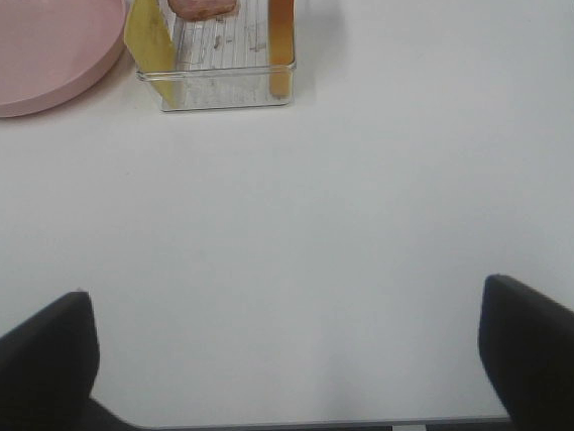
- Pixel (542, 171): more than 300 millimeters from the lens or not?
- yes
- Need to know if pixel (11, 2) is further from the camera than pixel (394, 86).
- yes
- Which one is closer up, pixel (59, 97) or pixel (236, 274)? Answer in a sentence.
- It looks like pixel (236, 274) is nearer.
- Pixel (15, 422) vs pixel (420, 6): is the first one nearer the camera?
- yes
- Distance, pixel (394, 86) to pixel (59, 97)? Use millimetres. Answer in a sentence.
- I get 296 millimeters.
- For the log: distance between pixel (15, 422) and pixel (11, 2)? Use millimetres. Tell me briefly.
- 568 millimeters
